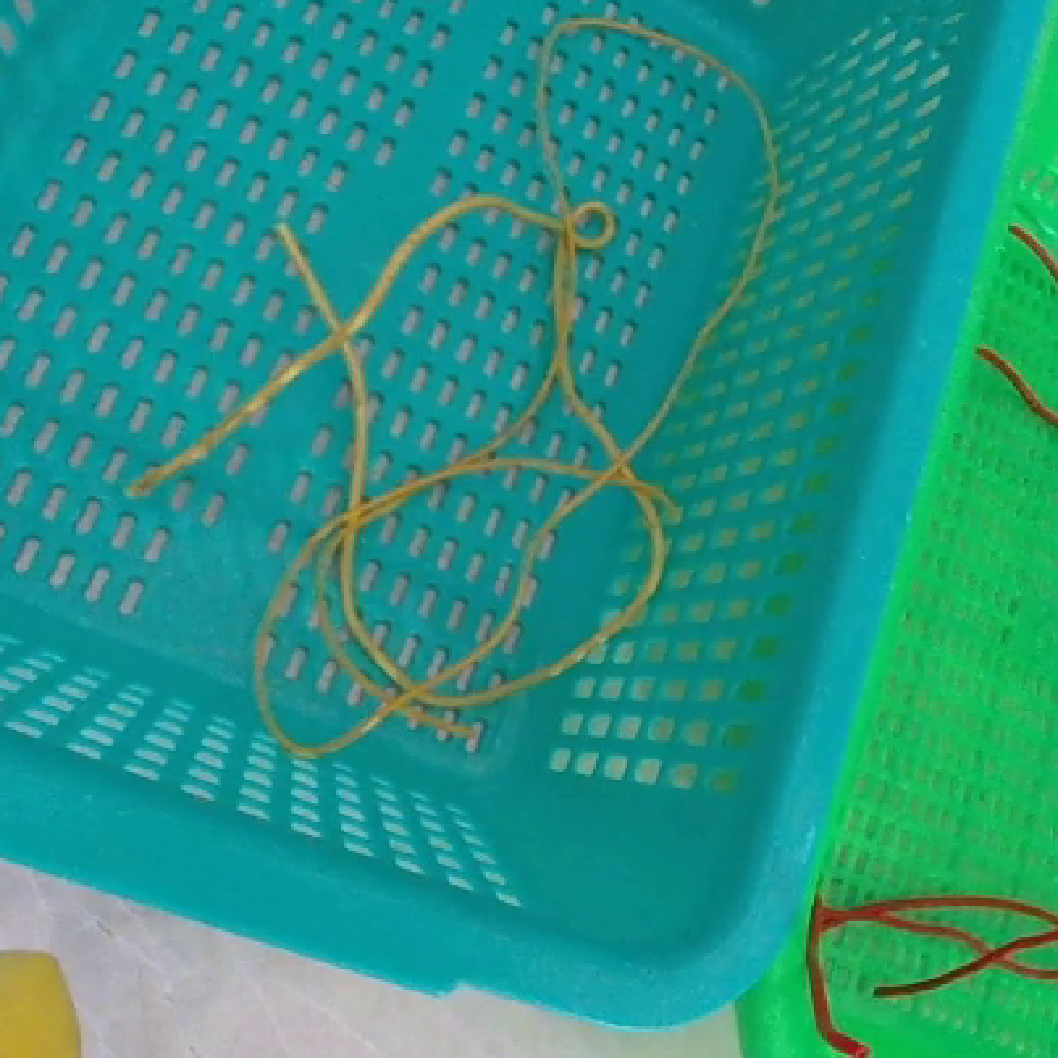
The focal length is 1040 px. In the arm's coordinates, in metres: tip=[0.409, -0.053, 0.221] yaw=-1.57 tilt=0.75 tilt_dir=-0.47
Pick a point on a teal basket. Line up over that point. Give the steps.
Teal basket: pixel (69, 770)
Where the gripper would land: (377, 918)
Error right in the picture ≈ -0.050 m
Error up in the picture ≈ 0.025 m
Picture right, in the arm's axes = (cos(yaw), sin(yaw)) = (cos(-1.57), sin(-1.57)) = (0.001, -1.000)
Picture up, in the arm's axes = (-sin(yaw), cos(yaw)) = (1.000, 0.001)
Move = error right × picture right + error up × picture up = -0.050 × (0.001, -1.000) + 0.025 × (1.000, 0.001) = (0.025, 0.050) m
New position = tip + move = (0.409, -0.053) + (0.025, 0.050) = (0.434, -0.003) m
Length of the move = √(0.025² + 0.050²) = 0.056 m
Already lined up (within 0.02 m)? 0.056 ≥ 0.02, so no
